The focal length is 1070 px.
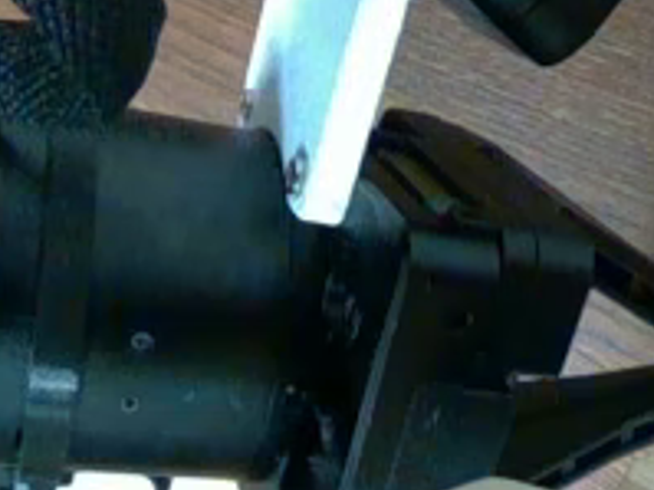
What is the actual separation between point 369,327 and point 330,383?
1.5 cm

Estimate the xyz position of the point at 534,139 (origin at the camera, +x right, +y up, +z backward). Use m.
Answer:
(0.051, 0.026, -0.263)

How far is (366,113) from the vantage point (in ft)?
0.465

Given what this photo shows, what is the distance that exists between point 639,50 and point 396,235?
0.134 m

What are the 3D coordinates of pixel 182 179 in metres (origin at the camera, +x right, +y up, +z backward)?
(-0.020, 0.009, -0.155)

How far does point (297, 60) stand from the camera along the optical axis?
6.31 inches

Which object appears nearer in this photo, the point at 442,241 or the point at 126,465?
the point at 442,241

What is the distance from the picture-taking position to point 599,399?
20.0cm

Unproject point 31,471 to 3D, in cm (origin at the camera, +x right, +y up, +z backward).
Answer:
(-4.2, -3.2, -15.3)

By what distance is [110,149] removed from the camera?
15.3cm

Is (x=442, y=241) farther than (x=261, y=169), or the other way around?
(x=261, y=169)

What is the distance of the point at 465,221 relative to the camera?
138mm

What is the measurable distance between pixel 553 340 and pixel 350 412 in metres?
0.029

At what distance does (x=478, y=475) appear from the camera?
147 millimetres

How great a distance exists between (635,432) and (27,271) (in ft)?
0.384

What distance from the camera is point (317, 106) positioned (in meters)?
0.146

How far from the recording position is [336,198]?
0.148 meters

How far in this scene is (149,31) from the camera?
0.392ft

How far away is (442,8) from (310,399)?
0.515ft

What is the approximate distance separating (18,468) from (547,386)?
0.325 feet
